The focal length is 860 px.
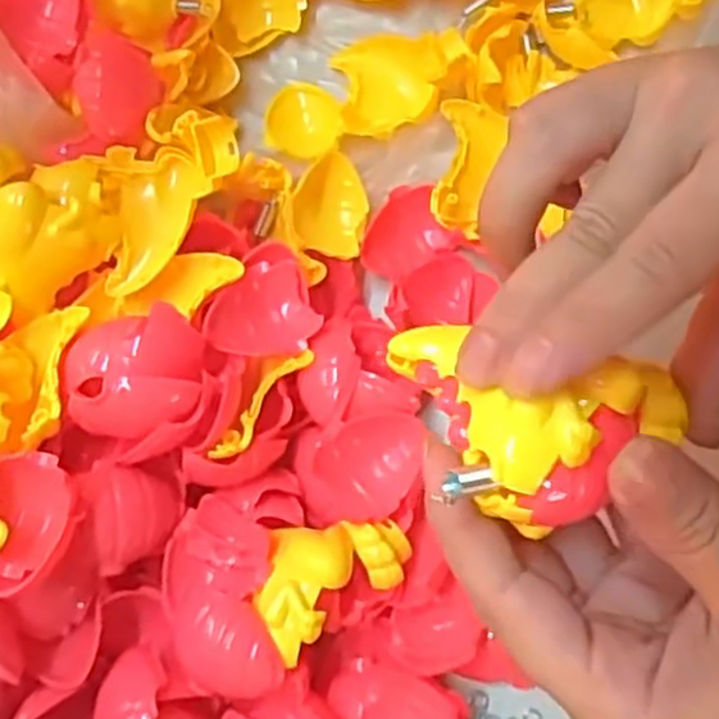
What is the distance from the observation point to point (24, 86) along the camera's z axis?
0.339 meters

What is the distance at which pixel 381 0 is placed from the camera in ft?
1.325

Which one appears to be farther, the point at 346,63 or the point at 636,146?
the point at 346,63

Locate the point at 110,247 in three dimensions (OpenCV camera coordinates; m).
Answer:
(-0.099, -0.045, 0.343)

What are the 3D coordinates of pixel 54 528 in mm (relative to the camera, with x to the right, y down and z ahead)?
(-103, 56, 302)

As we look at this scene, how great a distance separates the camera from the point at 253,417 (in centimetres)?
33.6

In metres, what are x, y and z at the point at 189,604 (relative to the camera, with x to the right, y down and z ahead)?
(-0.063, 0.089, 0.333)

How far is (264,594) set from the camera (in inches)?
12.83

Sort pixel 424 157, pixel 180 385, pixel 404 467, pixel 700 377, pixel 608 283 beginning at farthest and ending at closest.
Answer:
1. pixel 424 157
2. pixel 404 467
3. pixel 180 385
4. pixel 700 377
5. pixel 608 283

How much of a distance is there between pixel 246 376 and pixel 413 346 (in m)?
0.127

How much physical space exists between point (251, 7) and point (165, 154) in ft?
0.364

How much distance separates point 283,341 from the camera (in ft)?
1.161

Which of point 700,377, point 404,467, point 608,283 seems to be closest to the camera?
point 608,283

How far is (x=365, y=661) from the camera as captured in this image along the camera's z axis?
358 mm

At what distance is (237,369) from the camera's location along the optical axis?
13.53 inches

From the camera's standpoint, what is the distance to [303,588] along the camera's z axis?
32.5 cm

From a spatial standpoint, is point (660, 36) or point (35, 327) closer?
point (35, 327)

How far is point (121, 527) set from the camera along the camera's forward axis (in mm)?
328

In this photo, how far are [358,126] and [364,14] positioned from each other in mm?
68

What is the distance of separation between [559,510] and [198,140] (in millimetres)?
201

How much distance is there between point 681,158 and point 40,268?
0.809 feet

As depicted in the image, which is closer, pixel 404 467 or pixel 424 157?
pixel 404 467
